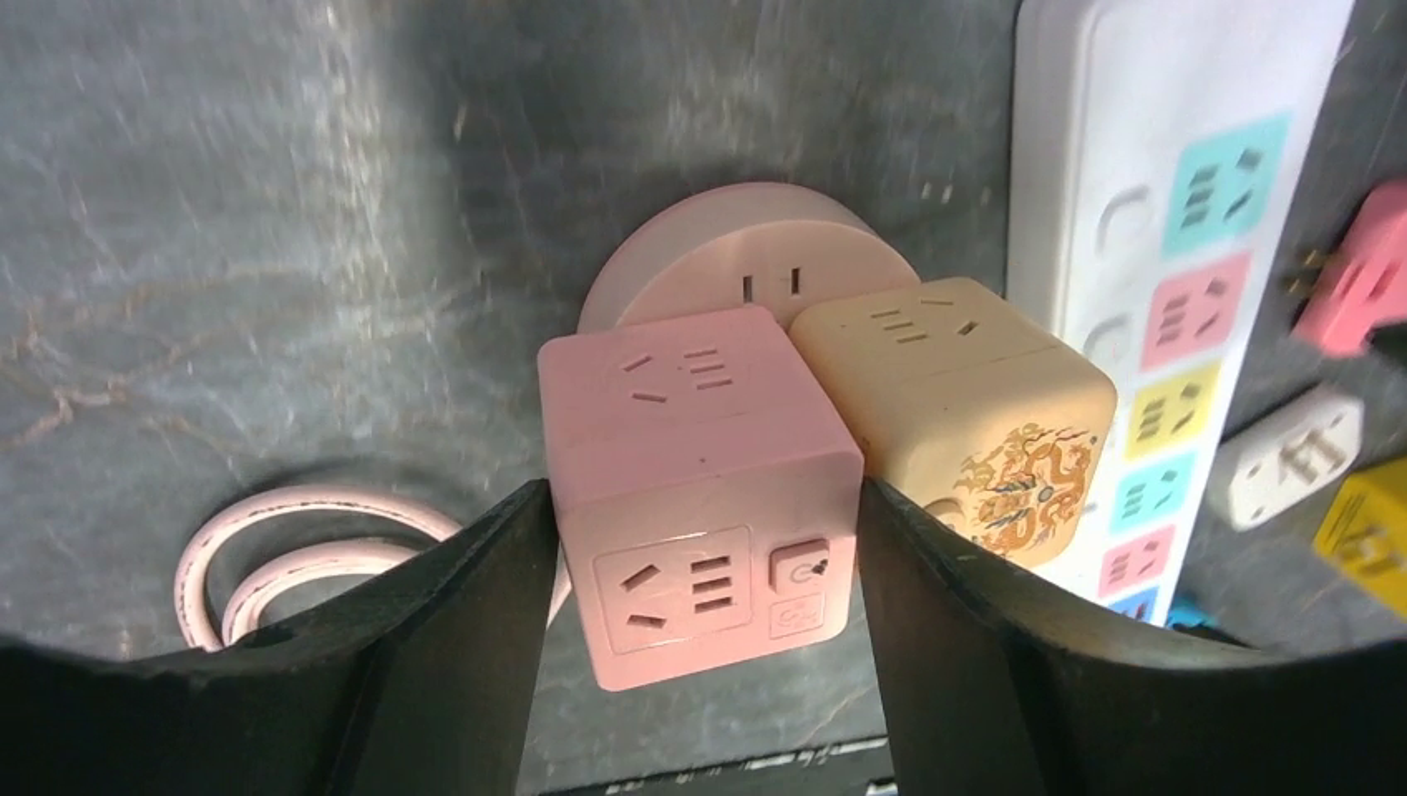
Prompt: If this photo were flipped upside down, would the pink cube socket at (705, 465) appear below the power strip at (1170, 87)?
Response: no

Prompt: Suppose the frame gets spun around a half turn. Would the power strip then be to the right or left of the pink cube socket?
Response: left

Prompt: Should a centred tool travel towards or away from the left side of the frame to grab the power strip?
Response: away from

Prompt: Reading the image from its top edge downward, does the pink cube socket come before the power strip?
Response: no

